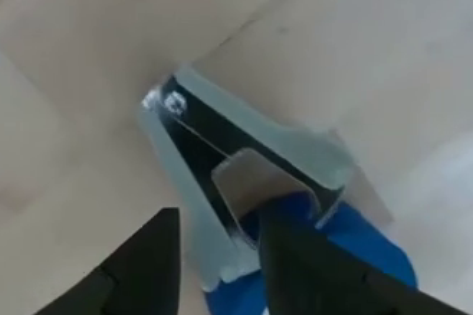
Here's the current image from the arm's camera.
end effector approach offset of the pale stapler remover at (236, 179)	30 millimeters.
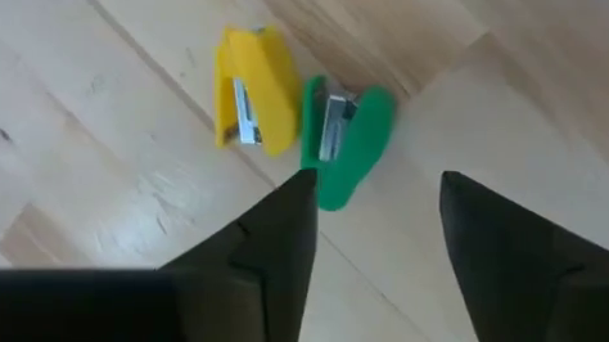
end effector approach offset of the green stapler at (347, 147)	9 millimeters.
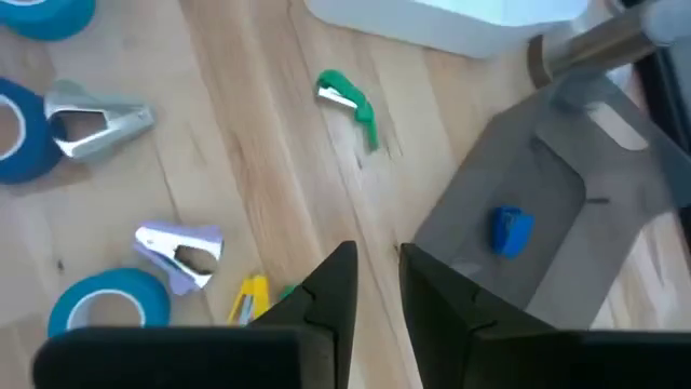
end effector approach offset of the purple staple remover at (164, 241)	110 millimeters.
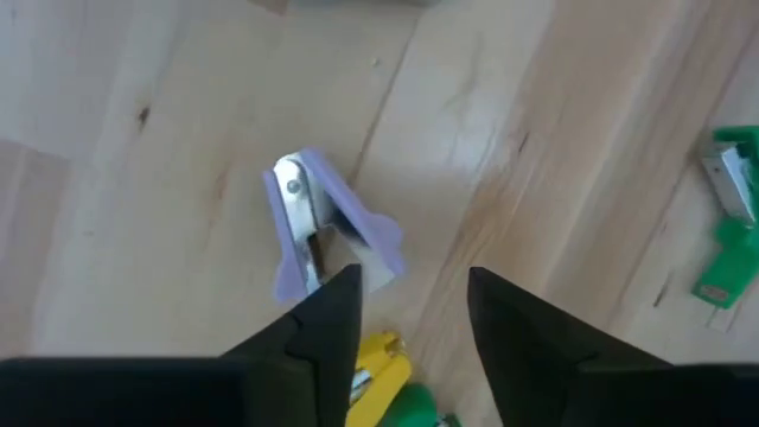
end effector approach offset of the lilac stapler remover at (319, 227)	33 millimeters.
